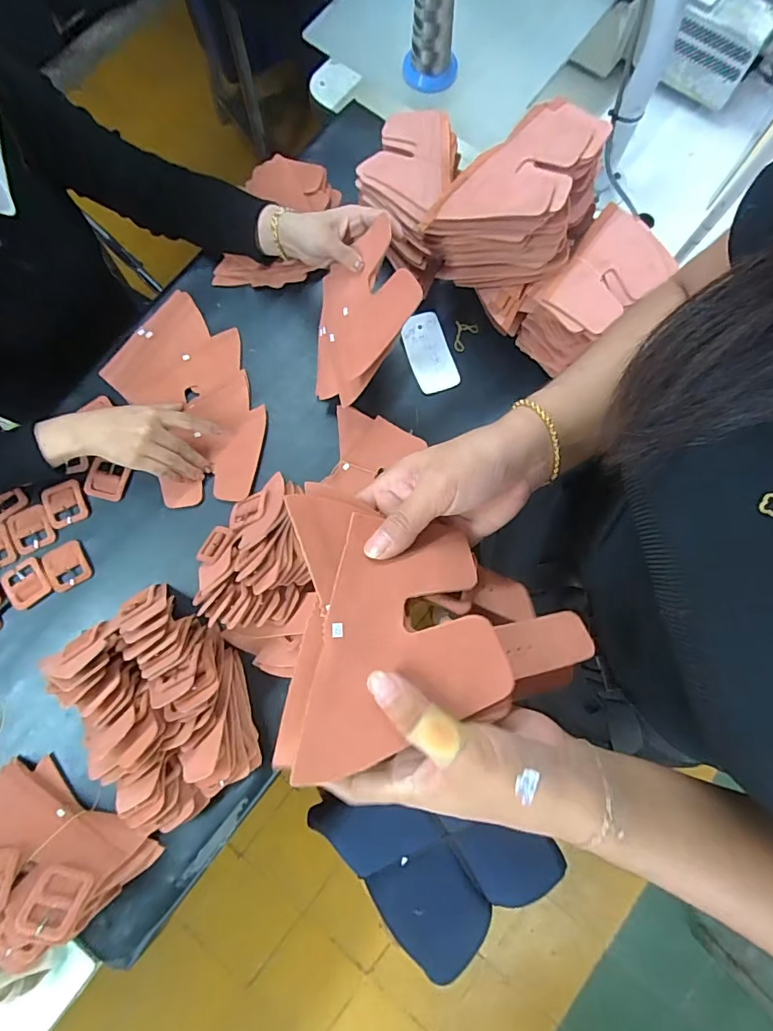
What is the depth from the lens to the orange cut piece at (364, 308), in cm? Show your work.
Edge pixels: (384, 215), (322, 400)
Actual size parallel to the image plane ≈ 21.7 cm
Size in the image = √((384 − 322)² + (400 − 215)²) = 195 px
Focal length ≈ 490 px
Distance = focal length × actual size ÷ size in the image = 490 × 21.7 ÷ 195 = 54.5 cm
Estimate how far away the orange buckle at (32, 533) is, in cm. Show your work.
Edge pixels: (11, 541), (50, 522)
Actual size parallel to the image plane ≈ 5.3 cm
Size in the image = √((50 − 11)² + (541 − 522)²) = 43 px
Distance = focal length × actual size ÷ size in the image = 490 × 5.3 ÷ 43 = 60.4 cm
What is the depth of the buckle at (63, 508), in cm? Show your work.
Edge pixels: (57, 484), (73, 524)
Actual size parallel to the image plane ≈ 5.3 cm
Size in the image = √((73 − 57)² + (524 − 484)²) = 43 px
Distance = focal length × actual size ÷ size in the image = 490 × 5.3 ÷ 43 = 60.4 cm
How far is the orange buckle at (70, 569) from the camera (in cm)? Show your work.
Edge pixels: (46, 578), (89, 558)
Actual size parallel to the image plane ≈ 5.6 cm
Size in the image = √((89 − 46)² + (578 − 558)²) = 47 px
Distance = focal length × actual size ÷ size in the image = 490 × 5.6 ÷ 47 = 58.4 cm
